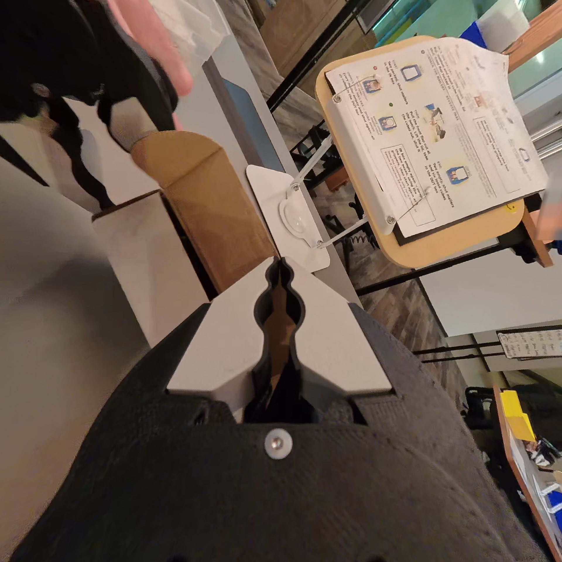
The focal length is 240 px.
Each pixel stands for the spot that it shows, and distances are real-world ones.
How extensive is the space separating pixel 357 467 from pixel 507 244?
5.521ft

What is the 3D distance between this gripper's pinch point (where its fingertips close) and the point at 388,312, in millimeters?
2942

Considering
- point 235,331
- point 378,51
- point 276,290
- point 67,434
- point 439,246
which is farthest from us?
point 378,51

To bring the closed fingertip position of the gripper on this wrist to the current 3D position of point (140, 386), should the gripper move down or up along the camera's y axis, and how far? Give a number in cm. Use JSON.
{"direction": "down", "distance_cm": 4.4}

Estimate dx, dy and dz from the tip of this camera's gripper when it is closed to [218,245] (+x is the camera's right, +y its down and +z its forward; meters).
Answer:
(-0.041, -0.008, 0.002)

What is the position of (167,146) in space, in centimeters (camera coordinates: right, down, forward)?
(-6.7, -7.9, 13.9)

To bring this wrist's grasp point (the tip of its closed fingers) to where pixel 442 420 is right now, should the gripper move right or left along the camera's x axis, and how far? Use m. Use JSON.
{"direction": "right", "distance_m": 0.039}

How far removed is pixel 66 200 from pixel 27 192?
24 mm

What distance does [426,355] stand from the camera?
10.522ft

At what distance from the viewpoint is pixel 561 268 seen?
122.26 inches

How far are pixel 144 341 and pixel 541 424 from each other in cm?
305.4

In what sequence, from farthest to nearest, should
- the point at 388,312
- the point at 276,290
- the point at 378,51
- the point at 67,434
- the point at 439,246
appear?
the point at 388,312 > the point at 378,51 > the point at 439,246 > the point at 67,434 > the point at 276,290

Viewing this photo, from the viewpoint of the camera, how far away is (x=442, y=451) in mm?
52

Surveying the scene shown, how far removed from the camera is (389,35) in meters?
3.488

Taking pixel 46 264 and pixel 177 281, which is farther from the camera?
pixel 46 264

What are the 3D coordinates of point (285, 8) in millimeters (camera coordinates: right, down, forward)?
(52, -2950, 2548)

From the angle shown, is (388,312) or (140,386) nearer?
(140,386)

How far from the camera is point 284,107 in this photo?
2.628 m

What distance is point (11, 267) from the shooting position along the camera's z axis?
0.177 metres

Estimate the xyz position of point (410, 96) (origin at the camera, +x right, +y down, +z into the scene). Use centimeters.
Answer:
(19.9, -28.3, 36.3)

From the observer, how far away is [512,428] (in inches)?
68.15

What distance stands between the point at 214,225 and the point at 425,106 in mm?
409

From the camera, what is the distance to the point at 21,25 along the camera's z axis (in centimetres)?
9.4

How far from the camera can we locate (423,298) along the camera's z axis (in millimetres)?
4134

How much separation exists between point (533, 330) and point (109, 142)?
1.986 metres

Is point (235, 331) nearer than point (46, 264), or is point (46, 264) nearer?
point (235, 331)

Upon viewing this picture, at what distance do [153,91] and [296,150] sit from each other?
8.726 ft
